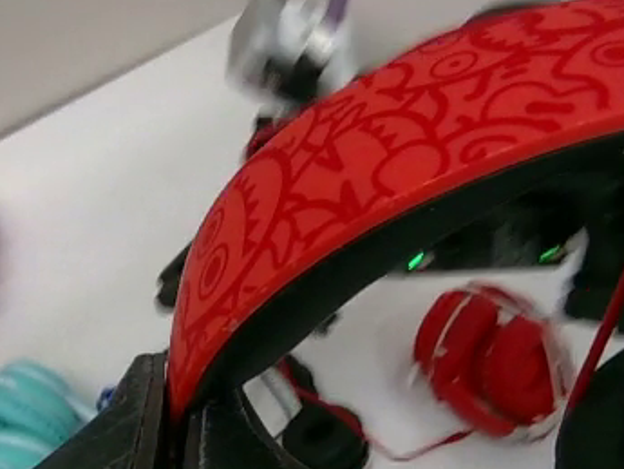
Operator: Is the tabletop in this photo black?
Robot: No, the tabletop is white.
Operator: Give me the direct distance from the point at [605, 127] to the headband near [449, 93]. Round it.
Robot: The point at [605, 127] and the headband near [449, 93] sit about 2 cm from each other.
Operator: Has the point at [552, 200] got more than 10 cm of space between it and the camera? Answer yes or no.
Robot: yes
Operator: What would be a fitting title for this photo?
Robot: Patterned red headband up close
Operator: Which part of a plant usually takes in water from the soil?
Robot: The roots usually take in water from the soil.
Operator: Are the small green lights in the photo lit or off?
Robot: Lit
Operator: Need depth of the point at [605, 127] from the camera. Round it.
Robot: The distance between the lens and the point at [605, 127] is 9 cm.
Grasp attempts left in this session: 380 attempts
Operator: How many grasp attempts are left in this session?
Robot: There are 380 attempts left in this session.
